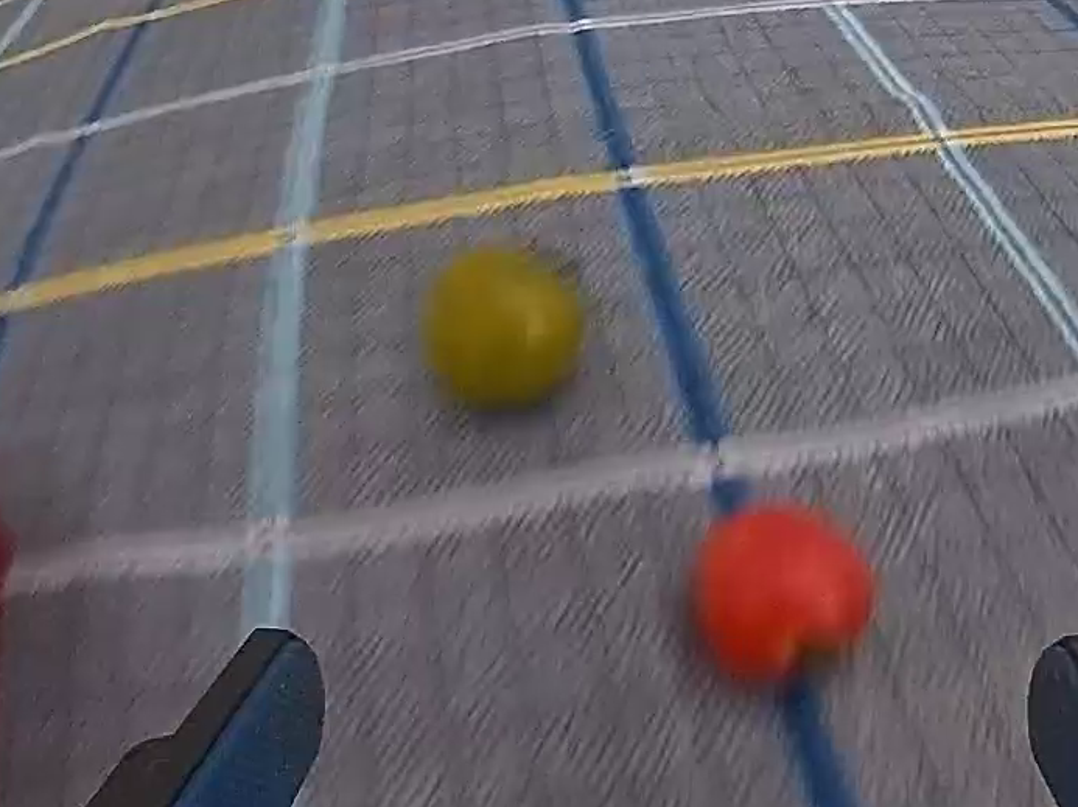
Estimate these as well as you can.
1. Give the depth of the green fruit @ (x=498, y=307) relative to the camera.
It's 8 inches away.
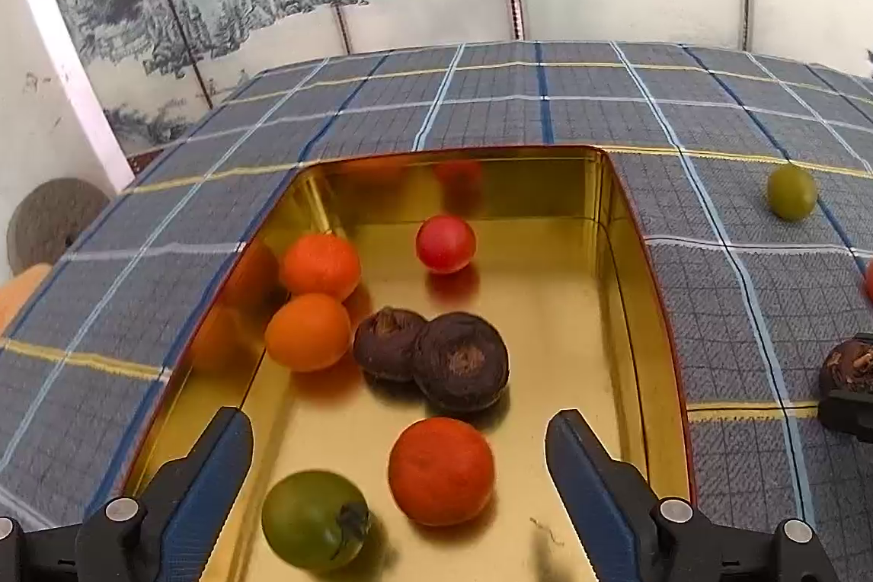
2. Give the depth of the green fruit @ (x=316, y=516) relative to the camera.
It's 5 inches away.
